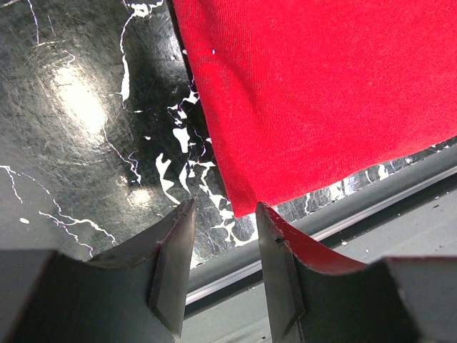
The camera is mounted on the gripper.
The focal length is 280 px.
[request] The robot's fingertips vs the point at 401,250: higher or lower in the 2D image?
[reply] higher
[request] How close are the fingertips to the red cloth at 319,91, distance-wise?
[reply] 3.1 inches
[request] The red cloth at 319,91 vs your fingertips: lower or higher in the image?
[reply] higher
